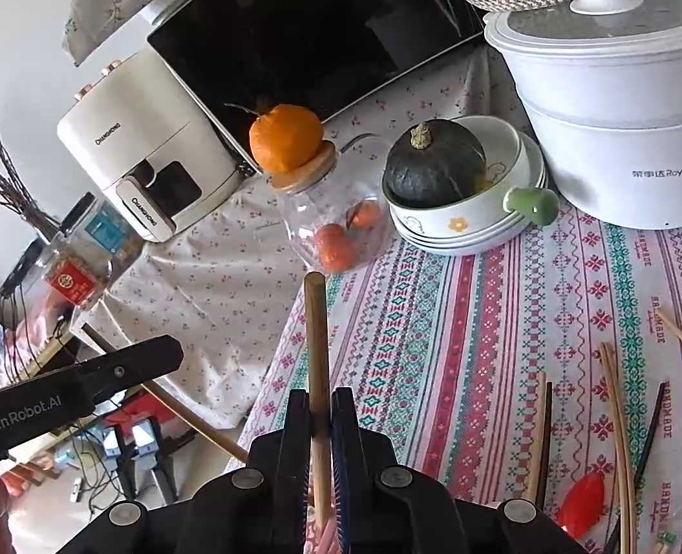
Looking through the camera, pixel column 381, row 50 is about 17.7 in away.
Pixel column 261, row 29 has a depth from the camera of 16.0 in.
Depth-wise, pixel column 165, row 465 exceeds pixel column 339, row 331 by 15.2 in.
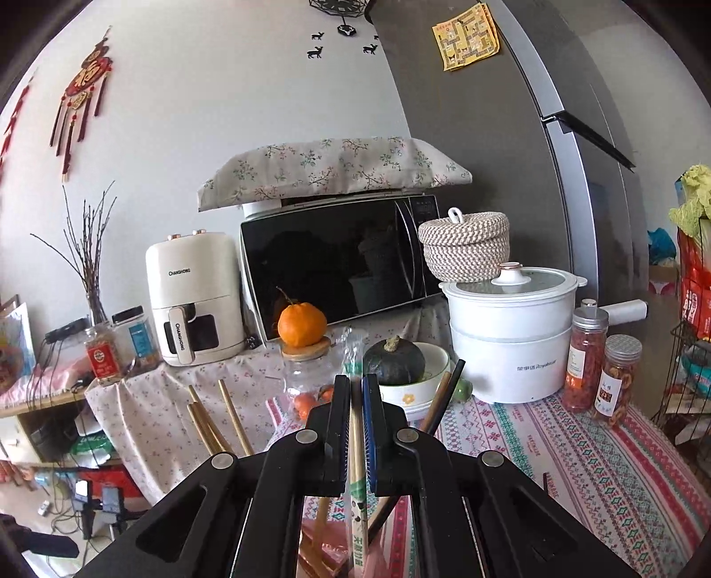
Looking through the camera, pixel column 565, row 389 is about 12.2 in away.
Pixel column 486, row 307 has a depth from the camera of 13.0 in.
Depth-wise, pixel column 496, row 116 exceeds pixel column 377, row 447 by 16.4 in.
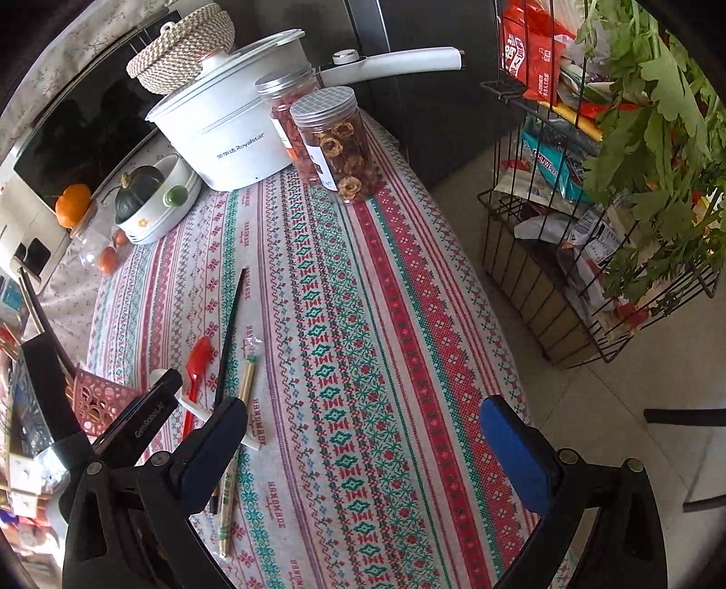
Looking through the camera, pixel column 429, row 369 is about 7.5 in away.
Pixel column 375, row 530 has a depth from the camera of 6.0 in.
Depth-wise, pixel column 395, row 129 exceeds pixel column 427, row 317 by 9.4 in.
